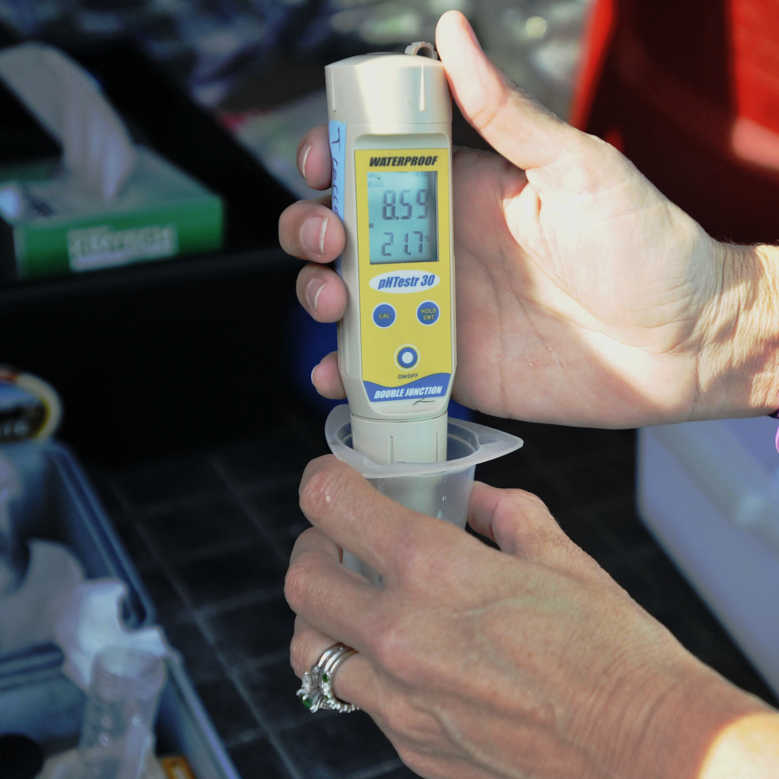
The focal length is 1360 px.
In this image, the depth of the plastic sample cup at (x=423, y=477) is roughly 0.44 meters.
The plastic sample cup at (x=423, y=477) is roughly 0.06 meters across.
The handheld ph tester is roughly 0.03 meters across.
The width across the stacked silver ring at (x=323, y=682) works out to 0.02 meters.
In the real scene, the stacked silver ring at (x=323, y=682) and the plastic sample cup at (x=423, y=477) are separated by 0.07 meters, point to point.
